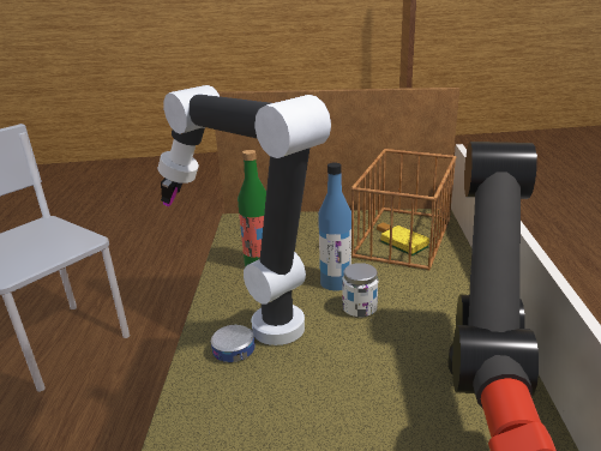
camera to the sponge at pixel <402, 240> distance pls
56.8in.
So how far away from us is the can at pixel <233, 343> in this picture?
42.3in.
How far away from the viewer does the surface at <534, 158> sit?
35.3in.
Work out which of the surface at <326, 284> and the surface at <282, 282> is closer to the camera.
The surface at <282, 282>.
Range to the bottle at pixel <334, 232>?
48.1in.
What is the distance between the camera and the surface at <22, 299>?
104.7in.
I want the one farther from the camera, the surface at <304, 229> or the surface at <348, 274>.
The surface at <304, 229>.
